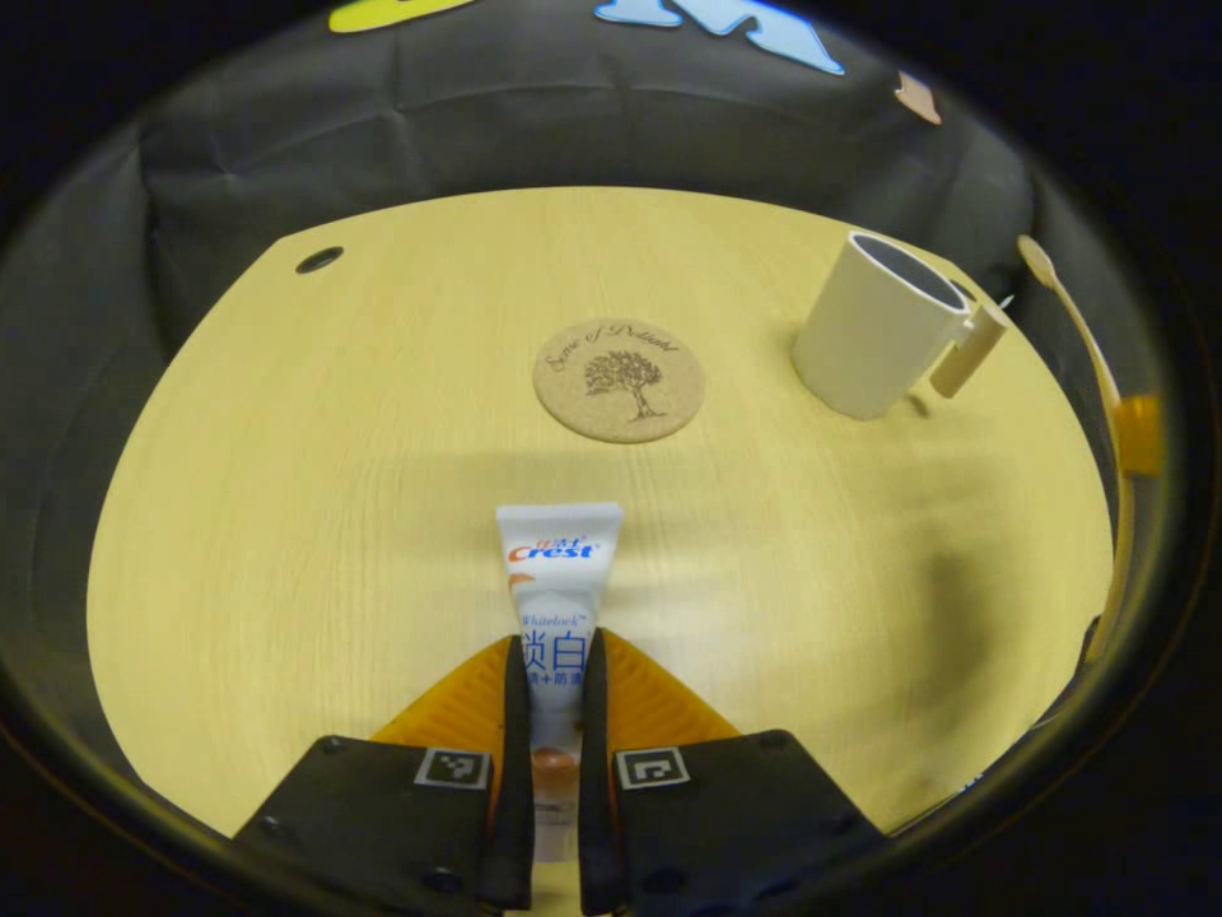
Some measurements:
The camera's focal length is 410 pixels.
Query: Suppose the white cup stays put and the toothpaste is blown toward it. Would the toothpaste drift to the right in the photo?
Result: Yes
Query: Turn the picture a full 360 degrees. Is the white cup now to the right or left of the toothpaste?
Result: Right
